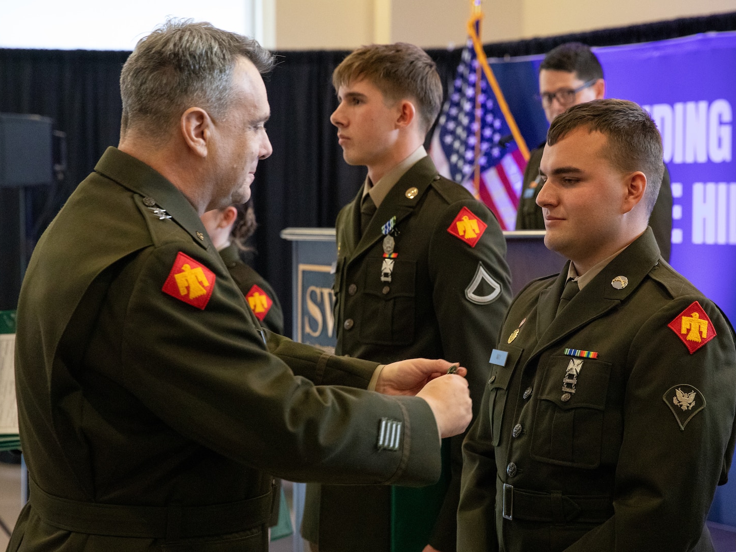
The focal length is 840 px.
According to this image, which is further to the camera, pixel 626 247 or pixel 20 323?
pixel 626 247

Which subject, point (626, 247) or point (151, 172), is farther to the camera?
point (626, 247)

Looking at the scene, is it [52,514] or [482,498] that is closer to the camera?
[52,514]

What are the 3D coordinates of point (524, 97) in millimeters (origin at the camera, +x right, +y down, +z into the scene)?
(939, -1074, 5030)

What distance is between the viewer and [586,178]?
1748mm

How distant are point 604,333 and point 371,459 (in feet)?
1.92

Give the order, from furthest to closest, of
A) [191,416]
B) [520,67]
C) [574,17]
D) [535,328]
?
[574,17] → [520,67] → [535,328] → [191,416]

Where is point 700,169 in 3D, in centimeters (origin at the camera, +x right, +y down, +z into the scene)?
(163, -52, 408)

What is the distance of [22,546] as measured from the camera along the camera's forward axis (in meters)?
1.36

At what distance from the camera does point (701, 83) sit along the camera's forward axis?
4.09 m

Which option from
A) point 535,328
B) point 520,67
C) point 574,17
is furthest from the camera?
point 574,17

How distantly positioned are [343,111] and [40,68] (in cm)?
435

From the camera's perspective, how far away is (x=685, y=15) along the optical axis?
521cm

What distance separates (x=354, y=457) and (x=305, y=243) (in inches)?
85.5

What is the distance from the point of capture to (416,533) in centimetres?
230

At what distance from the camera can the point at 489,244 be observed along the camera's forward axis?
7.30ft

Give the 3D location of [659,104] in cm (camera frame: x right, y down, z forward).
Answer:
(149, -88, 426)

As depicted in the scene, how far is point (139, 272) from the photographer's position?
1206mm

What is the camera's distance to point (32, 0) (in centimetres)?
627

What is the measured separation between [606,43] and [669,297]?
3.77m

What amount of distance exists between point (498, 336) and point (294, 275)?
1567mm

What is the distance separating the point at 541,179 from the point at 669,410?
2073 mm

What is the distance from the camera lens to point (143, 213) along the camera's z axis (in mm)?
1294
